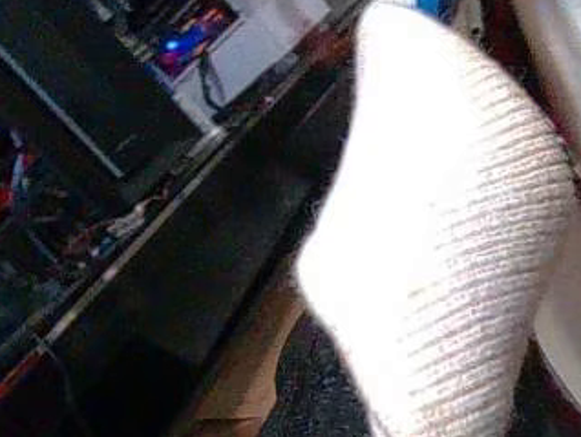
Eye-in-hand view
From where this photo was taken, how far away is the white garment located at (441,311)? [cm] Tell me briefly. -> Roughly 5.8cm.
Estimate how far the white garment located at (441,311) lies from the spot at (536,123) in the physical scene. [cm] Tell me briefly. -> Roughly 2.0cm.
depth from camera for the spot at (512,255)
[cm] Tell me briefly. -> I'd estimate 6.0cm.
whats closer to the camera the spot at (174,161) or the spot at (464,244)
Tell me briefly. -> The spot at (464,244) is closest.
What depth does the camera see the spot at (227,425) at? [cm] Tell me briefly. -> 105.7cm.
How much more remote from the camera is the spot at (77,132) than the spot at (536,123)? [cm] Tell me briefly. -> Something like 89.9cm.
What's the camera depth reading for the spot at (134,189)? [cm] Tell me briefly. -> I'd estimate 97.6cm.
